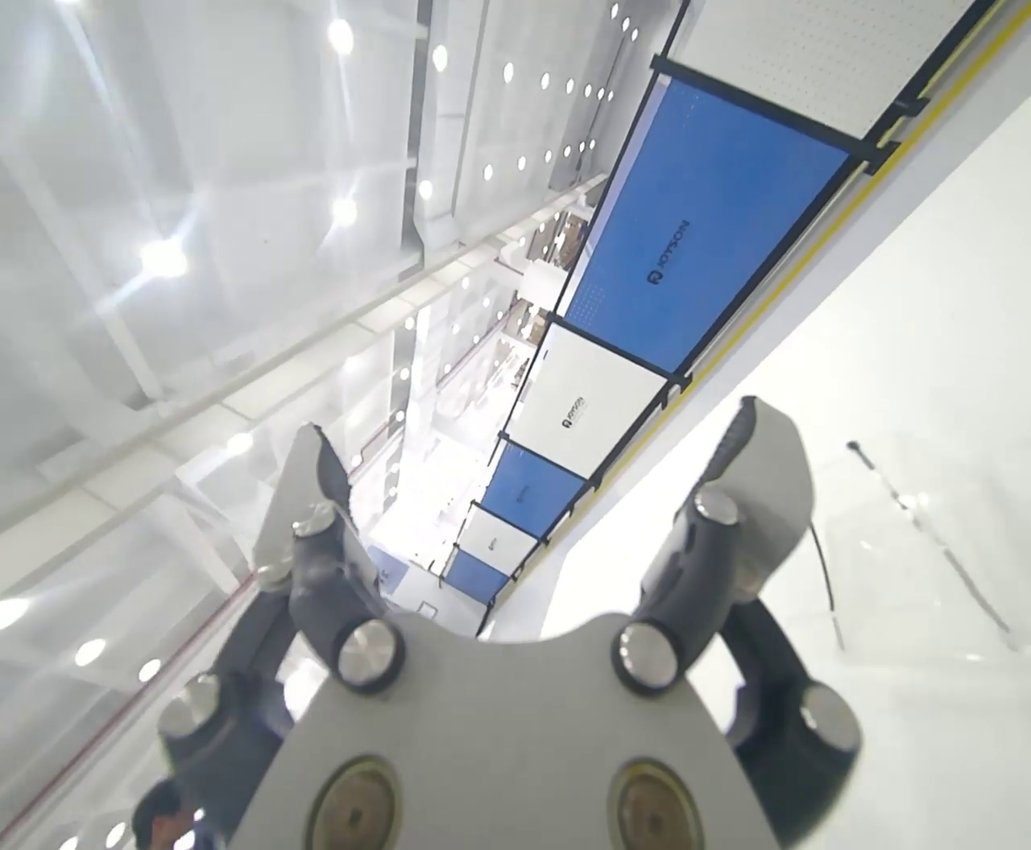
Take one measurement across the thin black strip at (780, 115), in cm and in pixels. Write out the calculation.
Physical size ≈ 105.9 cm
Endpoints: (652, 62), (883, 158)
Size in the image = √((883 − 652)² + (158 − 62)²) = 250 px
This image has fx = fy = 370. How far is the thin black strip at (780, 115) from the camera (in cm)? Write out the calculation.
Distance = focal length × physical size / size in the image = 370 × 105.9 / 250 = 156.7 cm
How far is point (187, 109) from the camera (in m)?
4.465
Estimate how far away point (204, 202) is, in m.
5.077
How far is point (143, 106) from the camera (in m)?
4.146
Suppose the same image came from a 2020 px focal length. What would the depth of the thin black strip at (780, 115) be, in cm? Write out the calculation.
Distance = focal length × physical size / size in the image = 2020 × 105.9 / 250 = 855.7 cm
